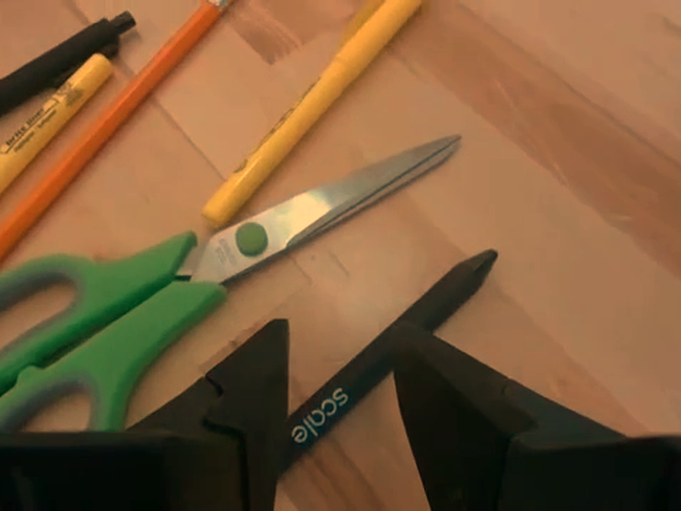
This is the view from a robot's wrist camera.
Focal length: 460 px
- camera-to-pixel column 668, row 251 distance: 16 centimeters
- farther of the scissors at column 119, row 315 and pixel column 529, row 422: the scissors at column 119, row 315
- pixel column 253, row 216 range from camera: 15 centimeters
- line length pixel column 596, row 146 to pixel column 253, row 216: 12 centimeters
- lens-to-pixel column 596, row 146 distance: 17 centimeters
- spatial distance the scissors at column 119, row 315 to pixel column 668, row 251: 17 centimeters
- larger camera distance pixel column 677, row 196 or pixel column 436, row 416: pixel column 677, row 196
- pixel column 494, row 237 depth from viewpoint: 16 centimeters
